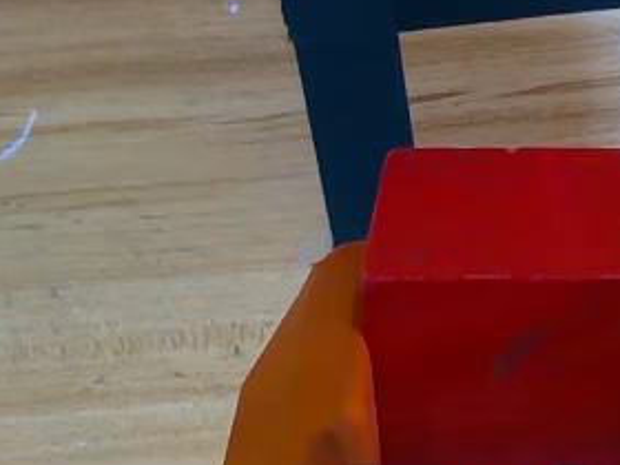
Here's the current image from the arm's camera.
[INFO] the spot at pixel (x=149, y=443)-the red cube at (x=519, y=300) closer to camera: The red cube at (x=519, y=300).
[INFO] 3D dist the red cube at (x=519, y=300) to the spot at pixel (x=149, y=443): 14.0 centimeters.
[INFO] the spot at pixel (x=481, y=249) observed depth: 11.0 centimeters.
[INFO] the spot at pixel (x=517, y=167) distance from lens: 12.6 centimeters.
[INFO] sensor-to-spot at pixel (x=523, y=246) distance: 10.9 centimeters.
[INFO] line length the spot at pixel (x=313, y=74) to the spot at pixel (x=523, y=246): 7.4 centimeters.
